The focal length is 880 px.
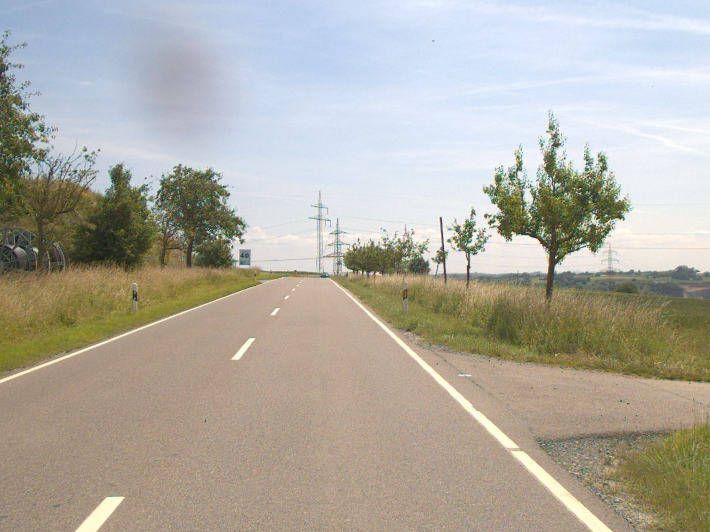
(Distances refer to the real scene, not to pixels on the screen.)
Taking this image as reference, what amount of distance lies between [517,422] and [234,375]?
4712 mm

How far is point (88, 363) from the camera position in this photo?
14.2 meters

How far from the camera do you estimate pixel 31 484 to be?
611 centimetres

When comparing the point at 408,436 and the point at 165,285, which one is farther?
the point at 165,285

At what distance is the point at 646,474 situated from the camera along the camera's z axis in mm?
6700

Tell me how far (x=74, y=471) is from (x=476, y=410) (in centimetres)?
450

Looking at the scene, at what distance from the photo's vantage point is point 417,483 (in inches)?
245

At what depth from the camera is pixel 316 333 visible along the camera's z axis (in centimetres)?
1950

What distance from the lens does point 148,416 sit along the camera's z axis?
8.87m

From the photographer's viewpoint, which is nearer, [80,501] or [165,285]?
[80,501]

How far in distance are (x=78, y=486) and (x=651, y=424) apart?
229 inches

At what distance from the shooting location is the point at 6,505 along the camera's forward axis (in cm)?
559

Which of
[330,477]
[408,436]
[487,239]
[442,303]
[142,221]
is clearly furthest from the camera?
[142,221]

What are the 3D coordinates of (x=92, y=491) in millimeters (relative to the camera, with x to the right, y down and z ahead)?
(-1792, 1466, 5963)

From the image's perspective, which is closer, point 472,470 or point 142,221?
point 472,470

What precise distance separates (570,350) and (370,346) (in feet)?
12.1

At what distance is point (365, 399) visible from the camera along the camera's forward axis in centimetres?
1016

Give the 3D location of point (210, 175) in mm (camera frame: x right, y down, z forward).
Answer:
(-10164, -6070, 61372)

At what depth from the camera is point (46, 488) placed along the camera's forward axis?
6.11 m

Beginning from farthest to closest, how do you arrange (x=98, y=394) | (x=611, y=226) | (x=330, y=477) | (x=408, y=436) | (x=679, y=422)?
(x=611, y=226)
(x=98, y=394)
(x=679, y=422)
(x=408, y=436)
(x=330, y=477)

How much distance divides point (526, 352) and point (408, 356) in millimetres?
2631

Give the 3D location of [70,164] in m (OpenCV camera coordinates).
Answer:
(-9.57, -3.26, 29.36)

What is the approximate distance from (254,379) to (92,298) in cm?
1691
